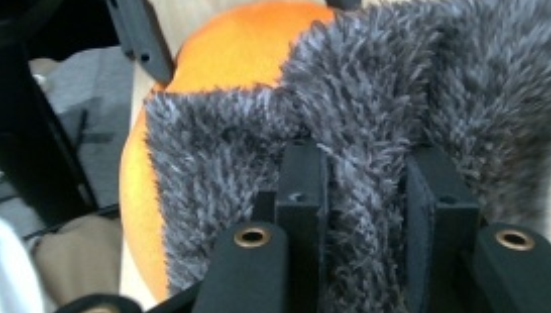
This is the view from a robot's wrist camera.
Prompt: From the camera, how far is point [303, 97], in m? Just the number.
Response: 0.084

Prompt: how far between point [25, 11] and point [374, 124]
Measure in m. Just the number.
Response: 0.340

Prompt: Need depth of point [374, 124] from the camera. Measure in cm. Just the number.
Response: 8.1

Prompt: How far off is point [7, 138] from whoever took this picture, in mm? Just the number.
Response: 446

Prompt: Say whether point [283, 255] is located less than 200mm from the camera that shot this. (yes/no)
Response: yes

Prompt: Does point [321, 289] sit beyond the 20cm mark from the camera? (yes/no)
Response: no

